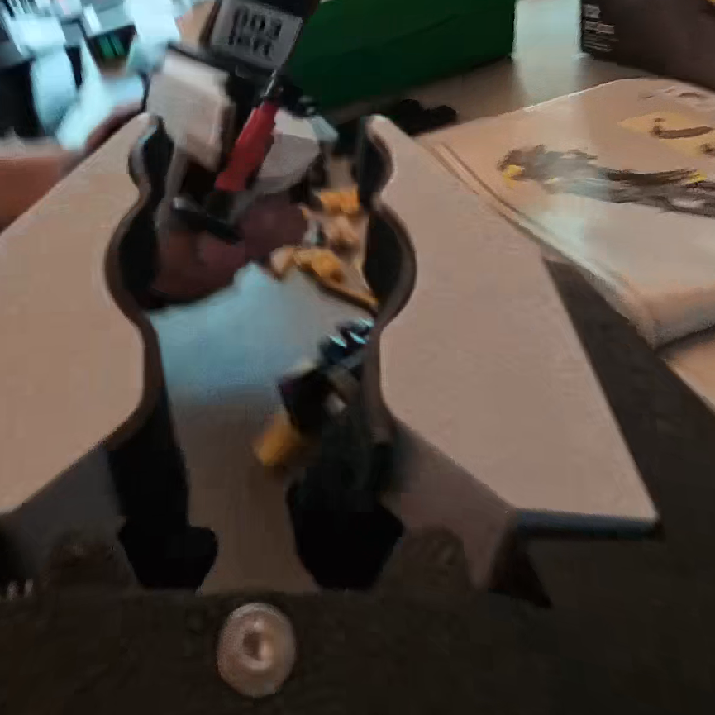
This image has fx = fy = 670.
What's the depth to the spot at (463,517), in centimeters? Approximately 7.3 cm
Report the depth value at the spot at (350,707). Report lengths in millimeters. Approximately 54 mm
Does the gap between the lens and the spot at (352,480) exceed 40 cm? No
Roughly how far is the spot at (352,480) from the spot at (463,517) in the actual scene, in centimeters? Approximately 16.5 cm
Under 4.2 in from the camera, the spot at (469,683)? Yes
